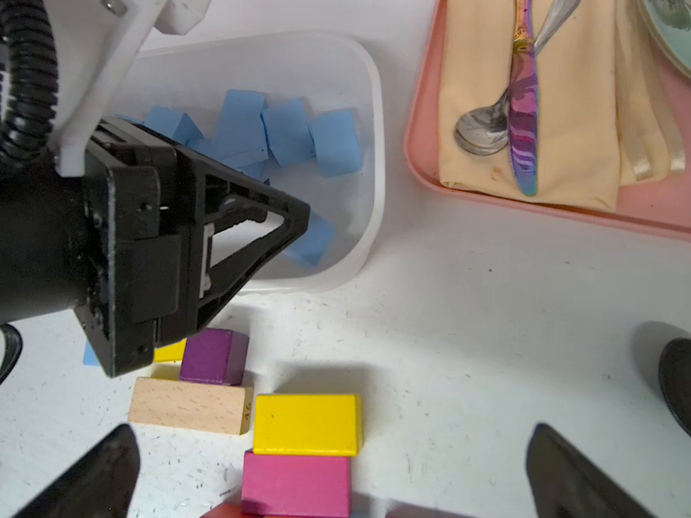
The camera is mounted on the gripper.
What's the vertical misalignment between the gripper heading and the blue block near (x=333, y=127), seen in the wrist cam?
A) 23 millimeters down
B) 23 millimeters up
Answer:
B
The blue cube near (x=287, y=117): nearer than 94 millimeters to the end effector's fingertips?
A) No
B) Yes
Answer:
A
How far should I advance the hand so its fingertips are level with the blue block near (x=333, y=127)?
A) 91 millimeters
B) 207 millimeters
C) 312 millimeters
D) 137 millimeters
Answer:
B
how far is the yellow block near (x=302, y=424) in front of gripper along the direction its pointing
A) 51 millimeters
B) 81 millimeters
C) 129 millimeters
Answer:
B
